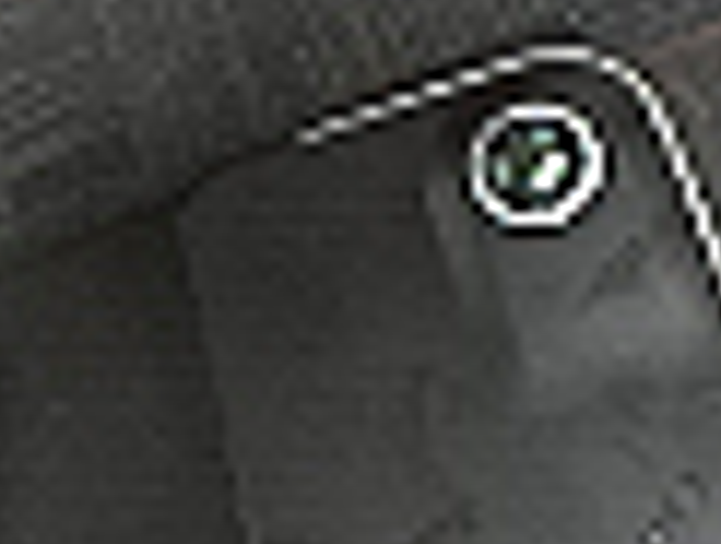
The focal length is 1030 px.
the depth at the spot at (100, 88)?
85.1 centimeters
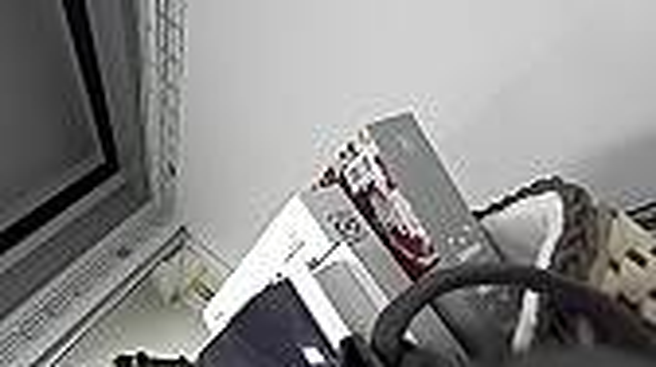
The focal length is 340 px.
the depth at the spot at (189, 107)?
88.2 centimeters
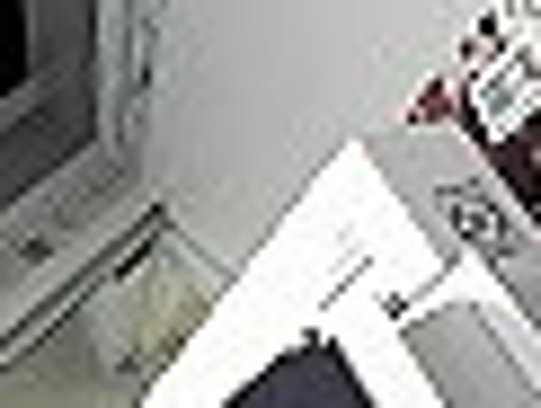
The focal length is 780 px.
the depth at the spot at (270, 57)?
100.3 centimeters
